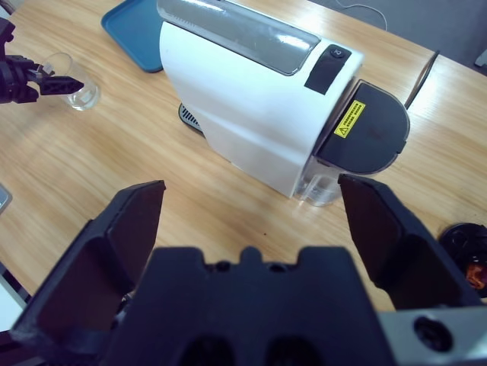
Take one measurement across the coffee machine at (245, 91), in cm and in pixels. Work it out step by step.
Physical span: about 26.3 cm
Endpoints: (160, 56), (397, 155)
Apparent span = sqrt((397 - 160)^2 + (155 - 56)^2) = 257 px
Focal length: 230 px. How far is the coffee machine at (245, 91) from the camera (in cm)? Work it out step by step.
Distance from the camera = focal length * physical span / apparent span = 230 * 26.3 / 257 = 23.5 cm
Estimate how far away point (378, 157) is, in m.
0.218
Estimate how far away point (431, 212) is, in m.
0.363
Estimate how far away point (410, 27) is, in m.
1.438
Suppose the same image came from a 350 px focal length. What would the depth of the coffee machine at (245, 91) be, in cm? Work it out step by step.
Distance from the camera = focal length * physical span / apparent span = 350 * 26.3 / 257 = 35.8 cm
